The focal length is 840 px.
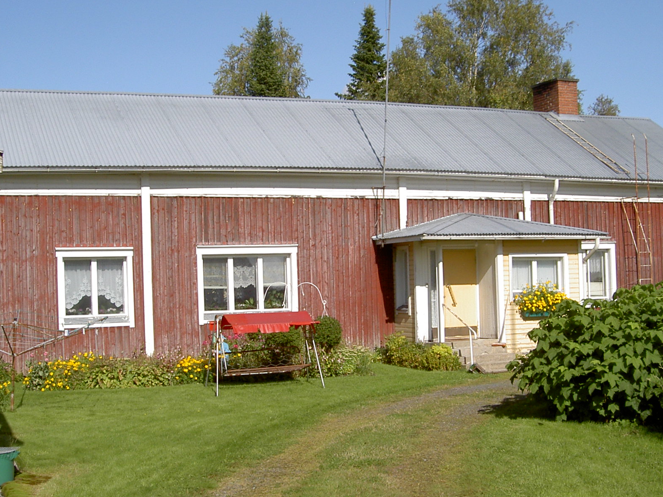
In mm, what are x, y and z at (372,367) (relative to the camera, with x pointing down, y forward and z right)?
(2412, 16925, 829)

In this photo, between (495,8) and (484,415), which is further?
(495,8)

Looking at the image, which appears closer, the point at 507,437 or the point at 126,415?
the point at 507,437

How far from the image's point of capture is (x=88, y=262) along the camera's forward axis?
16362mm

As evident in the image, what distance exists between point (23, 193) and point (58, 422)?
608cm

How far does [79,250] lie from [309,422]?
7.02 metres

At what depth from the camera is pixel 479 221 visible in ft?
59.2

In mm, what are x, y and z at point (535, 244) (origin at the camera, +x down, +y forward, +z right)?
(-79, 18100, 4399)

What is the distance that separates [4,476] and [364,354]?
1045 centimetres

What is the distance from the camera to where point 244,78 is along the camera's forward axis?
146 feet

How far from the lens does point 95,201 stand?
645 inches

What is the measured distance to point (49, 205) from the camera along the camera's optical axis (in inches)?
632

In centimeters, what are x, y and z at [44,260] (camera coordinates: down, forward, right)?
(23, 1589, -542)

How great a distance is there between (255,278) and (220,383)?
9.34ft

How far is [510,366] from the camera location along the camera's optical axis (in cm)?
1101

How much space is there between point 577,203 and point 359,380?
855 cm

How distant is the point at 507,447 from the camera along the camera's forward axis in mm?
8992

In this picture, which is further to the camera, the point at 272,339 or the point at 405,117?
the point at 405,117

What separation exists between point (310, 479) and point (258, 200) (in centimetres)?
1009

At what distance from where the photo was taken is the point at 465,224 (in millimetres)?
17722

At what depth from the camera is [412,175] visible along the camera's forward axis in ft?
61.7

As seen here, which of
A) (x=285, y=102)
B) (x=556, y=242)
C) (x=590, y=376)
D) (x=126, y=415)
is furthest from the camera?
(x=285, y=102)

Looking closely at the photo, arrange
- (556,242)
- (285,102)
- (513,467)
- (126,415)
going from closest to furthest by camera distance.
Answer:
(513,467), (126,415), (556,242), (285,102)
